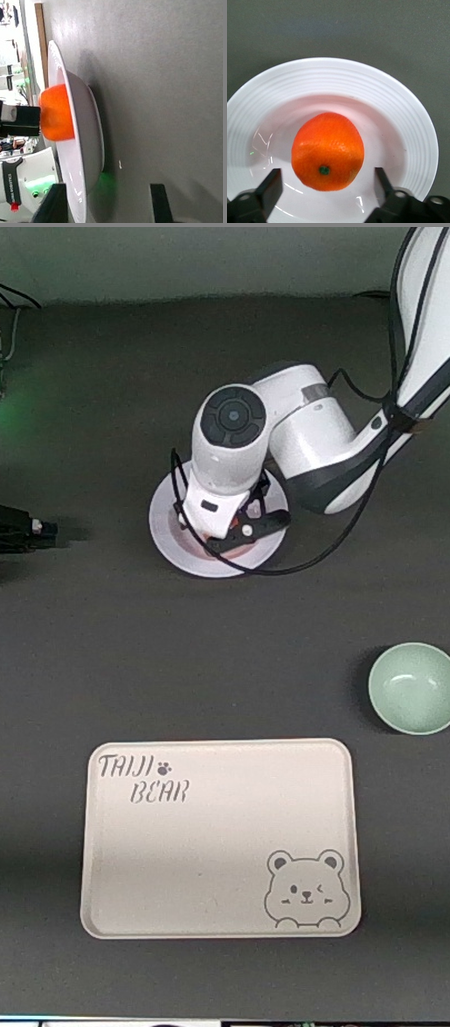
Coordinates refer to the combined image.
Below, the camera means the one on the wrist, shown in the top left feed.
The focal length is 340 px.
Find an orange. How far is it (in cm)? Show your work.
Pixel: (55, 113)
Endpoints: (51, 86), (59, 141)
Size in the image = √((59 − 51)² + (141 − 86)²) = 56 px
Physical size ≈ 6.2 cm
Depth = focal length × physical size / size in the image = 340 × 6.2 / 56 = 37.6 cm
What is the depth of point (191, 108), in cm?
17.0
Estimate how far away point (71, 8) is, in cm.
43.0
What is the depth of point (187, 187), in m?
0.186
